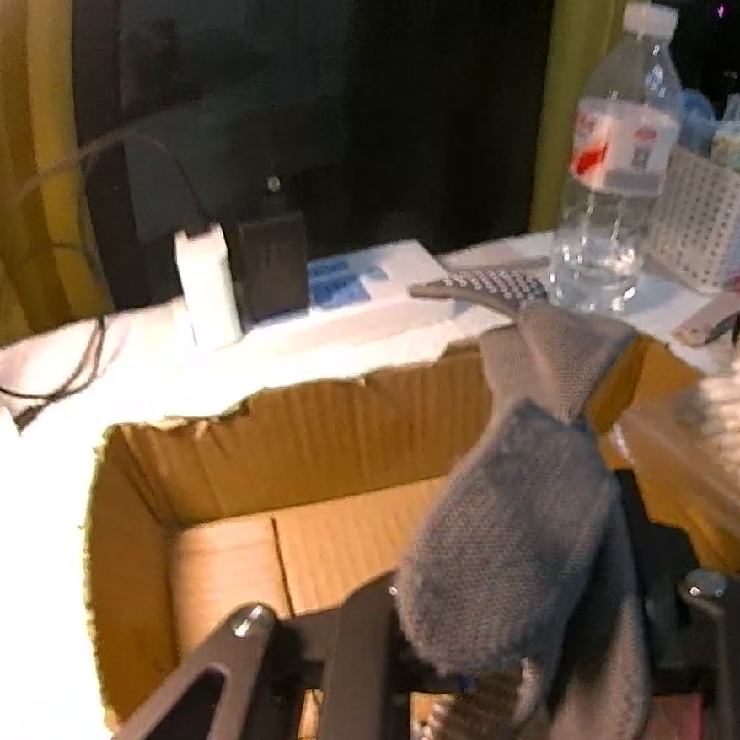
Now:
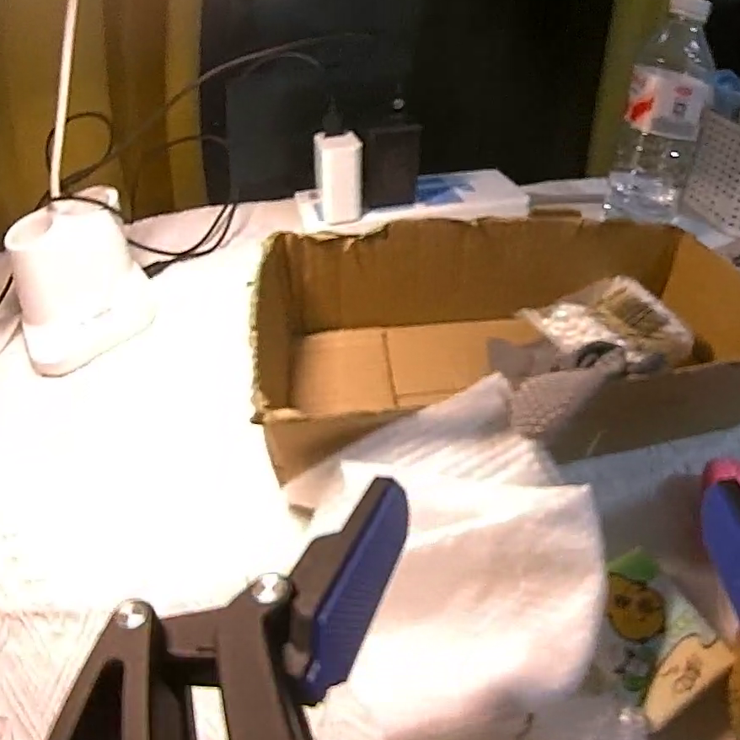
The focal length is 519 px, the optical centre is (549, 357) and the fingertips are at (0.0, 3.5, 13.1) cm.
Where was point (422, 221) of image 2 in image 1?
[299, 378]
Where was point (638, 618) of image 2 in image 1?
out of view
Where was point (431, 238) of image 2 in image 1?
[309, 408]
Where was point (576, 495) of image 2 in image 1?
out of view
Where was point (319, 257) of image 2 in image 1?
[171, 448]
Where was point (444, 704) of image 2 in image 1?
out of view
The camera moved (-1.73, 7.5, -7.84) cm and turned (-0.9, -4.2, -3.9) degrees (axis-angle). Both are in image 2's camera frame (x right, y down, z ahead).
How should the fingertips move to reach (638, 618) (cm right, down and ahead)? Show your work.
In image 1: out of view, so can't triangulate
Depth ≈ 16.9 cm
Right of the camera ≈ 3.2 cm
Down from the camera ≈ 9.5 cm
Offset = (right, down, depth) − fingertips = (3.2, 9.5, 16.9) − (0.0, 3.5, 13.1) = (3.2, 6.0, 3.8) cm
Would the fingertips close on that exact spot? no
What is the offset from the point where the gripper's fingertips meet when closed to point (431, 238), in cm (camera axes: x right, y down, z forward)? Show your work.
In image 1: (309, 408)
Lens distortion: noticeable, but triangulation still works here
Corrected for the turn = (309, 408) rotated by (0.9, 4.2, 3.9) degrees = (351, 384)
Parallax in y = 384 − 238 = 146 px
Pixels from centre = 384 − 357 = 27 px
Depth = (focal length × move down − pixels from centre × move ahead) / parallax = (519 × 7.5 − 27 × (-7.84)) / 146 = (3892.5 − (-211.68)) / 146 = 4104.18 / 146 = 28.1 cm
Right of the camera ≈ -6.6 cm
Down from the camera ≈ -6.7 cm
Offset = (right, down, depth) − fingertips = (-6.6, -6.7, 28.1) − (0.0, 3.5, 13.1) = (-6.6, -10.2, 15.0) cm
Would the fingertips close on that exact spot? no
